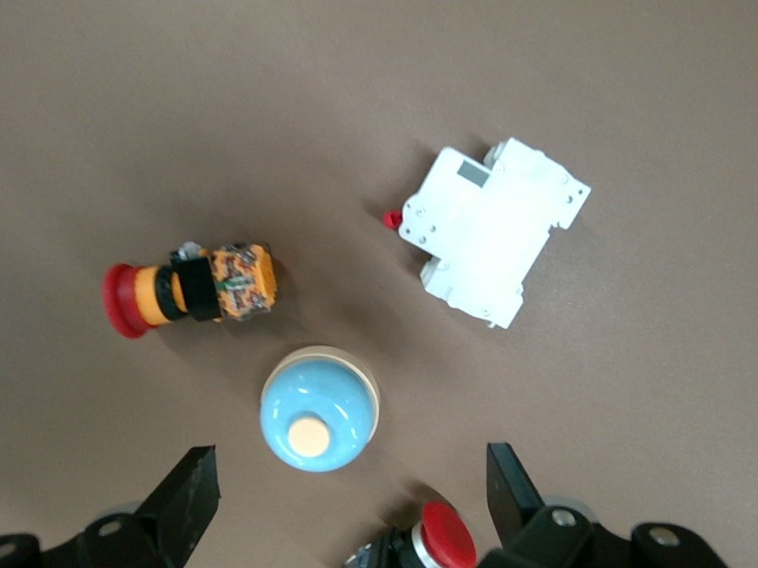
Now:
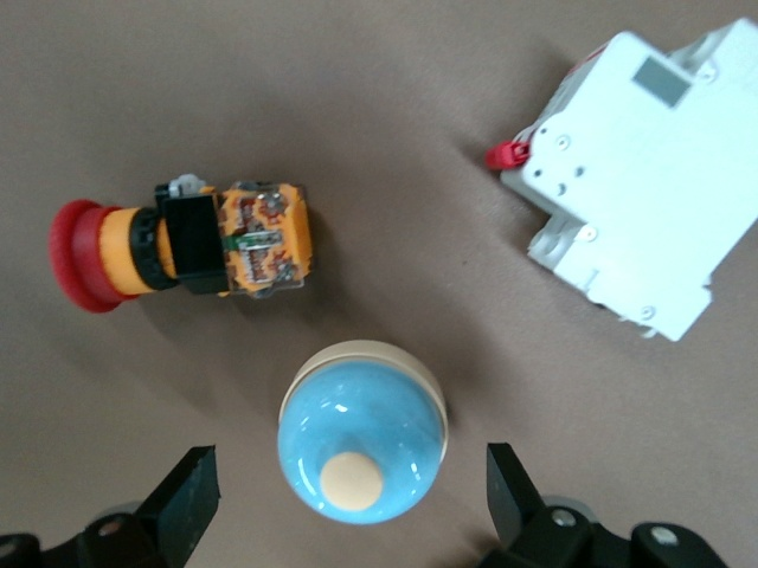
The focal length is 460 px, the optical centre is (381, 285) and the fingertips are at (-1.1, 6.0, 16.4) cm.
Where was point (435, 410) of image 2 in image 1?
[366, 387]
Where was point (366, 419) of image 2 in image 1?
[318, 396]
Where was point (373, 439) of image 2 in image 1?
[323, 408]
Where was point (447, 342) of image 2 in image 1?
[373, 341]
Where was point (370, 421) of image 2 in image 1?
[321, 397]
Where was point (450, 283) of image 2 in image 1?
[372, 301]
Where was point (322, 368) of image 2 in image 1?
[289, 366]
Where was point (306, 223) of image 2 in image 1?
[270, 268]
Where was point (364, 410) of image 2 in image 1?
[317, 390]
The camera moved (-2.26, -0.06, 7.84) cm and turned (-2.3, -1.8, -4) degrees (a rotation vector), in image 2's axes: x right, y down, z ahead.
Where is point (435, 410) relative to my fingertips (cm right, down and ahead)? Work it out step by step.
In image 1: (366, 387)
Lens distortion: small
Without the rotation = (366, 387) rotated by (2.3, 1.8, 4) degrees = (374, 367)
Shift in x = 374 − 435 = -61 px
Pixels from centre = 374 − 381 = -7 px
Depth = (focal length × move right − pixels from centre × move ahead) / shift = (460 × (-2.26) − (-7) × 7.84) / (-61) = (-1039.6 − (-54.88)) / (-61) = -984.72 / (-61) = 16.1 cm
Right of the camera = (x − centre x) × depth / focal length = (435 − 381) × 16.1 / 460 = 1.9 cm
Down from the camera = (y − centre y) × depth / focal length = (410 − 285) × 16.1 / 460 = 4.4 cm
Offset = (right, down, depth) − fingertips = (1.9, 4.4, 16.1) − (-1.1, 6.0, 16.4) = (3.0, -1.6, -0.3) cm
Between the fingers? maybe
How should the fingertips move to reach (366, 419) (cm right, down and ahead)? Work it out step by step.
In image 1: (318, 396)
Lens distortion: small
Without the rotation = (318, 396) rotated by (2.3, 1.8, 4) degrees = (326, 372)
Shift in y = 372 − 419 = -47 px
Pixels from centre = 372 − 285 = 87 px
Depth = (focal length × move down − pixels from centre × move ahead) / shift = (460 × (-0.06) − 87 × 7.84) / (-47) = (-27.6 − 682.08) / (-47) = -709.68 / (-47) = 15.1 cm
Right of the camera = (x − centre x) × depth / focal length = (366 − 381) × 15.1 / 460 = -0.5 cm
Down from the camera = (y − centre y) × depth / focal length = (419 − 285) × 15.1 / 460 = 4.4 cm
Offset = (right, down, depth) − fingertips = (-0.5, 4.4, 15.1) − (-1.1, 6.0, 16.4) = (0.6, -1.6, -1.3) cm
Between the fingers? maybe
